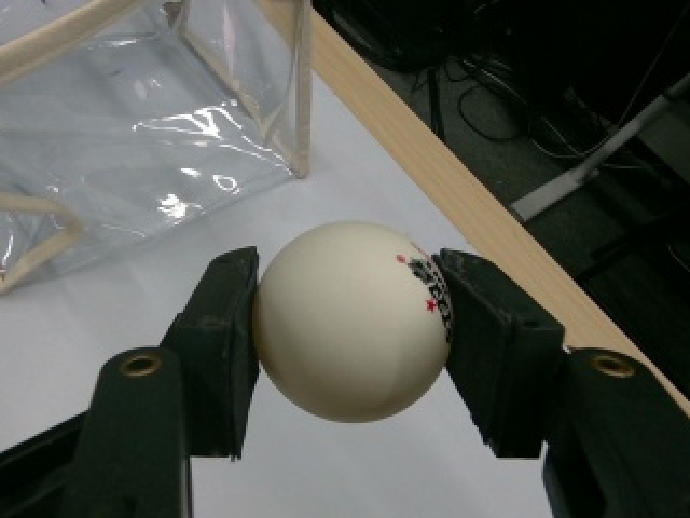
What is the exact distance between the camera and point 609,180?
168.9 cm

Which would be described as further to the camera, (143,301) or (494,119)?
(494,119)

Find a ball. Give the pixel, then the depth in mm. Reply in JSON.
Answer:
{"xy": [350, 320], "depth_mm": 77}

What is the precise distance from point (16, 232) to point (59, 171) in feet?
0.188

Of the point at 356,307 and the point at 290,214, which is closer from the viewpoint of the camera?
the point at 356,307

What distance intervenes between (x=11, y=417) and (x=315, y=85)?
37.9 cm

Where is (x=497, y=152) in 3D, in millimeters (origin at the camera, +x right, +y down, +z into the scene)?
(496, -351, 1578)

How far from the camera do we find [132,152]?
354 mm

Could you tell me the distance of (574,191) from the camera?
159.6 centimetres

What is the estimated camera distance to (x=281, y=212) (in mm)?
374

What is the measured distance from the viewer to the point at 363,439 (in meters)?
0.304

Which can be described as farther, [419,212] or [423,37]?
[423,37]

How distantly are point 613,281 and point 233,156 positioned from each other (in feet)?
4.606

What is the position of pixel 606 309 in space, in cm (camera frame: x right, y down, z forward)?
(74.5, 14.5, 139.4)

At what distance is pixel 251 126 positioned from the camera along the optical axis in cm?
41.2

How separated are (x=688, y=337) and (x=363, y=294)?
1707mm

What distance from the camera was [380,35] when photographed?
158.2 centimetres

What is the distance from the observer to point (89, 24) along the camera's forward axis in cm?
16.3

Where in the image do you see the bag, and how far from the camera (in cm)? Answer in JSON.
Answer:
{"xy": [100, 119], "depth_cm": 36.0}
